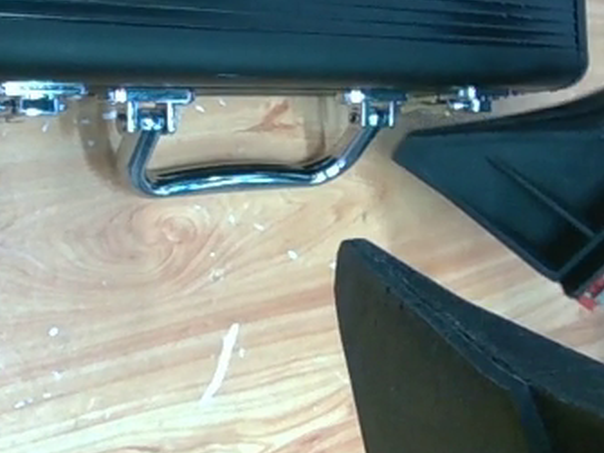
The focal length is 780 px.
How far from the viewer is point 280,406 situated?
33.1 centimetres

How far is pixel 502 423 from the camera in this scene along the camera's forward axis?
88 mm

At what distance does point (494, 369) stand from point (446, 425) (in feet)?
0.05

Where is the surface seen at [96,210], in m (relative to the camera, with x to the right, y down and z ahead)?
(-0.073, -0.005, 0.269)

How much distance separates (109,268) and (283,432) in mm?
109

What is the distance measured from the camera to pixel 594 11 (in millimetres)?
475

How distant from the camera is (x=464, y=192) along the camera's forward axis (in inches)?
13.22

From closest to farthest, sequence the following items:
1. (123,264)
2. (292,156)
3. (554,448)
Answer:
1. (554,448)
2. (123,264)
3. (292,156)

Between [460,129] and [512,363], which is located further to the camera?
[460,129]

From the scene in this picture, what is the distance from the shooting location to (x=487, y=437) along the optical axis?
91 millimetres

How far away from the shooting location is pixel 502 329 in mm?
105

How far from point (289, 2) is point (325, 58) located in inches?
0.89

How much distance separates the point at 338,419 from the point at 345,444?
0.01 meters

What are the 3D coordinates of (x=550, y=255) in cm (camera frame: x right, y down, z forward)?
(9.6, 1.0, 33.8)

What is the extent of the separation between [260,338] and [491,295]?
14.8 cm

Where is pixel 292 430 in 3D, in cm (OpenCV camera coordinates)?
(-0.6, 8.4, 33.6)

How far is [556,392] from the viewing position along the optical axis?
0.08 meters

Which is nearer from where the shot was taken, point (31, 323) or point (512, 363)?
point (512, 363)

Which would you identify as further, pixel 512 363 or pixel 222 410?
pixel 222 410

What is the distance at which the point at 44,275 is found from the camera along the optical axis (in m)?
0.26

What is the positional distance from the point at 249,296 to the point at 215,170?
0.06 metres

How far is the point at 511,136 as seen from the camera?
32.4cm

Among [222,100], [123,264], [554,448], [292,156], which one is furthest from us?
[292,156]
